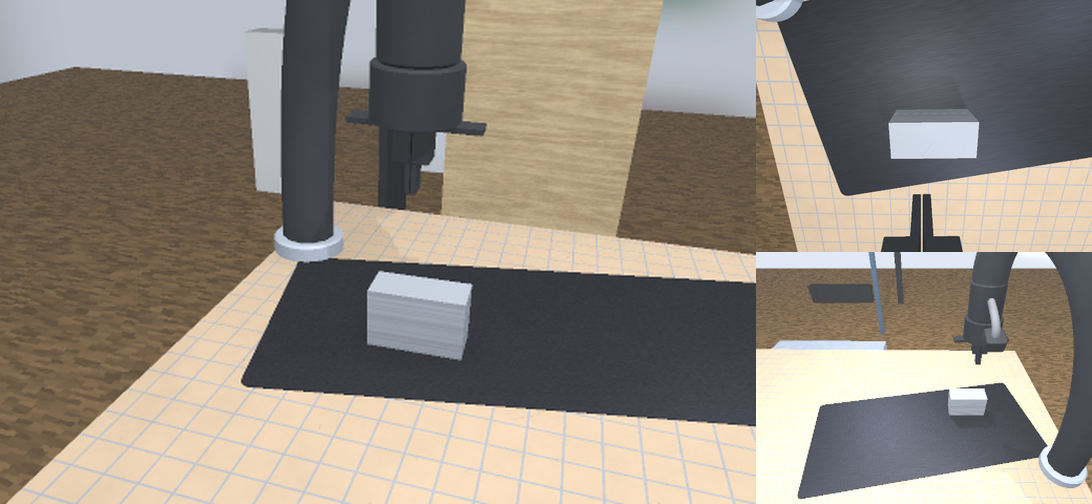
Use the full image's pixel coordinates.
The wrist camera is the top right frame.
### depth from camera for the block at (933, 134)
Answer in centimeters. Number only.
20.6

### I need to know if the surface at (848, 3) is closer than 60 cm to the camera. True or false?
True.

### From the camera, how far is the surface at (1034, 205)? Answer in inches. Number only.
12.1

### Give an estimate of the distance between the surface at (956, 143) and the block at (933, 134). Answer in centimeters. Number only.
2.7

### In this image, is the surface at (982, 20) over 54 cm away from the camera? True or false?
False.

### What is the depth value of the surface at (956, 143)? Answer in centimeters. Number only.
21.0

